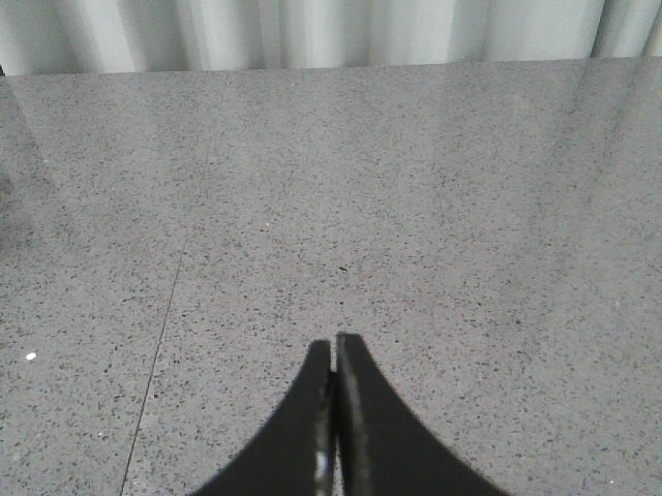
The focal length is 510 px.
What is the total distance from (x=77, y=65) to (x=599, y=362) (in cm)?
68.4

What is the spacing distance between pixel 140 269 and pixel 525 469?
28.9 cm

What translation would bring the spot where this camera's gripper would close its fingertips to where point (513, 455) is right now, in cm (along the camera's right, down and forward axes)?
(9.7, 8.6, 16.0)

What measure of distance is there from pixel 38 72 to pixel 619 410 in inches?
28.37

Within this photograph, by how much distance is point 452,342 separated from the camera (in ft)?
1.087

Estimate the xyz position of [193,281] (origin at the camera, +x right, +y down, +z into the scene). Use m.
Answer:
(-0.098, 0.033, 0.375)

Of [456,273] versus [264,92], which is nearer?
[456,273]

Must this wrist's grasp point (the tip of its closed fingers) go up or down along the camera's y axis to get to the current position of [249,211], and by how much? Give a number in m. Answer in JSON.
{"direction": "up", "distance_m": 0.053}

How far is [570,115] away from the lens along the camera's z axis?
0.553m

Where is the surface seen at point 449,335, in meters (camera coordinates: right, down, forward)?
(0.080, 0.065, 0.336)

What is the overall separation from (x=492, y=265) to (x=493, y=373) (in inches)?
3.80

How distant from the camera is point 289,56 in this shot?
0.658m

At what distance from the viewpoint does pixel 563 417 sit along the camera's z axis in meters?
0.292

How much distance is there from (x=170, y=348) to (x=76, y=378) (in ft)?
0.186

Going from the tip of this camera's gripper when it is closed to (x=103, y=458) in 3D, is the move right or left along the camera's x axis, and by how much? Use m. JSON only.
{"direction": "left", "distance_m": 0.124}

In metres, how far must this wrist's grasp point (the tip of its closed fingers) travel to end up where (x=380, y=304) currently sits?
0.243

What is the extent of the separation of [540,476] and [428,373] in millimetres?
79

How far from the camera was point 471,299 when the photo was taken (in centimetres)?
35.8

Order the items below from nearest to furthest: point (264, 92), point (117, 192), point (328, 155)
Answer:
point (117, 192) → point (328, 155) → point (264, 92)

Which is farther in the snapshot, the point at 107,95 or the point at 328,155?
the point at 107,95

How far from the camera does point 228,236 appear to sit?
0.412 m

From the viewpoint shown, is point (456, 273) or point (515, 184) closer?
point (456, 273)

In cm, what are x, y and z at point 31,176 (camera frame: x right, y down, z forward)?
(-27.8, -5.6, 48.2)

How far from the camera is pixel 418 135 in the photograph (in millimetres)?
526

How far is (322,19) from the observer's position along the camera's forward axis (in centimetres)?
61.9

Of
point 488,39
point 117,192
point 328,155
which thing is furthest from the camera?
point 488,39

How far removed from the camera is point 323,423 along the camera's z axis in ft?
0.264
